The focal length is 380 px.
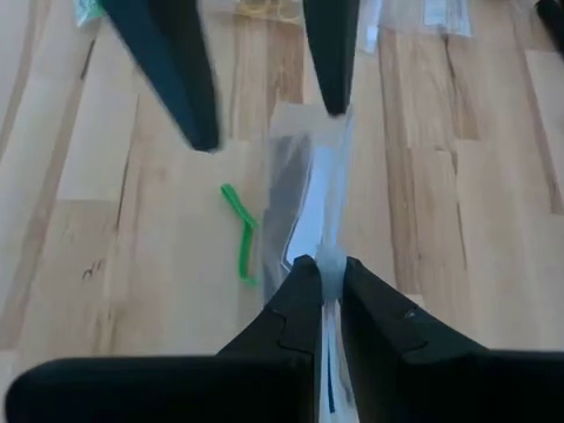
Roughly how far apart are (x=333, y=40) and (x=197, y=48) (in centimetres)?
3.6

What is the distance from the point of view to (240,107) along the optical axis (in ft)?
1.048

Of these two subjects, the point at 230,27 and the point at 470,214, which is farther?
the point at 230,27

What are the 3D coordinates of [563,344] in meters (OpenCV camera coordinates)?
(0.205, 0.097, 0.267)

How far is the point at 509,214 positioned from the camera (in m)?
0.302

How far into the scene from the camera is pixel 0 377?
0.238 meters

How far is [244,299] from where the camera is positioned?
0.265 metres

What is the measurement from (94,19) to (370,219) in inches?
11.64

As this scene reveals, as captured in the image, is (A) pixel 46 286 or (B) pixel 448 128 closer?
(A) pixel 46 286

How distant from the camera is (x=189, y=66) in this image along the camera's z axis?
87mm

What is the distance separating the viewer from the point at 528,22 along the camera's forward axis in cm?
38.2

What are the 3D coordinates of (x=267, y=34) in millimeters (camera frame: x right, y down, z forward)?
(-13, -162, 349)

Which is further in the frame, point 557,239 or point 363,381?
point 557,239

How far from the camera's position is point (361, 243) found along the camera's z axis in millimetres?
285

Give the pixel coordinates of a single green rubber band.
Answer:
(244, 249)

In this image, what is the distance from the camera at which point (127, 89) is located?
12.50 inches

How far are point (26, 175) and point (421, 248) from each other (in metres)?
0.299

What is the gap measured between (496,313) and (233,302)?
7.53 inches
